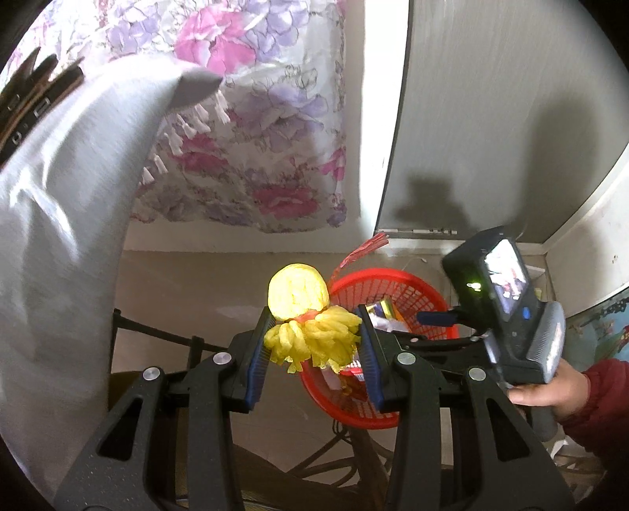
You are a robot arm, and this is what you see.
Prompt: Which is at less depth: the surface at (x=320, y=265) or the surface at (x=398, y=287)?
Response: The surface at (x=398, y=287) is in front.

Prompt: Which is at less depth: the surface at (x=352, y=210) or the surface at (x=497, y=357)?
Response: The surface at (x=497, y=357) is in front.

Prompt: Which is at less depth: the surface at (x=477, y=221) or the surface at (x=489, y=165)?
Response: The surface at (x=489, y=165) is in front.

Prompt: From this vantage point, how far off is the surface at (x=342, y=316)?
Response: That's 103 millimeters.

